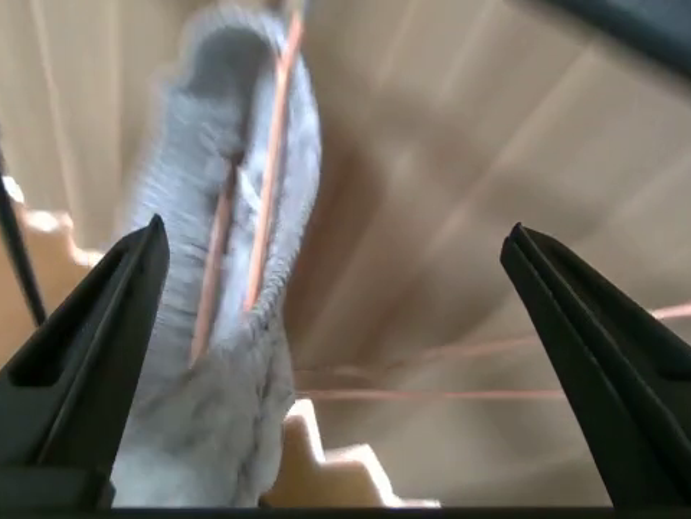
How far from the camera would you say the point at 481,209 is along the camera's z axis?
50.4 cm

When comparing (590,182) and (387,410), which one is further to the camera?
(387,410)

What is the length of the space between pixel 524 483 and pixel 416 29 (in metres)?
0.777

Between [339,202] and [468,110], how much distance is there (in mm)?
198

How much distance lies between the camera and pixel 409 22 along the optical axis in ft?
1.316

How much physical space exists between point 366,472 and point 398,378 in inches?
17.54

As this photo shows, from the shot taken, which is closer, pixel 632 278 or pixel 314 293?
pixel 632 278

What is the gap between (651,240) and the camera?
1.489 ft

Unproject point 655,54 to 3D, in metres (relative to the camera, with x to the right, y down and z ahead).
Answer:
(0.219, -0.145, 0.352)

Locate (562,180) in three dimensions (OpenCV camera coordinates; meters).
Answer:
(0.197, -0.071, 0.448)

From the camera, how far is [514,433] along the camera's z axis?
0.751 m

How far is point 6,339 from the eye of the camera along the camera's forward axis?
962mm

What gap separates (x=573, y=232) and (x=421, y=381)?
1.264 feet

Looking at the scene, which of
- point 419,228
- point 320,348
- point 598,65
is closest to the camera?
point 598,65

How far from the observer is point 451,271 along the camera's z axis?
0.583 metres

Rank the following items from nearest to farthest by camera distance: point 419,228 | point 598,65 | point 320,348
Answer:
point 598,65, point 419,228, point 320,348

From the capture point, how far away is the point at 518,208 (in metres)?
0.485

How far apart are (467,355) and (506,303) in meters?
0.130

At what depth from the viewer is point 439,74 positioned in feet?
1.400

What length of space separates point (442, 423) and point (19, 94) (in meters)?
0.881

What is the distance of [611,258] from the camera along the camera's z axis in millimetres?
484

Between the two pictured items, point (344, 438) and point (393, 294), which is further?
point (344, 438)

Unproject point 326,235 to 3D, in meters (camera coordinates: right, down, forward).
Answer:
(-0.027, -0.031, 0.634)
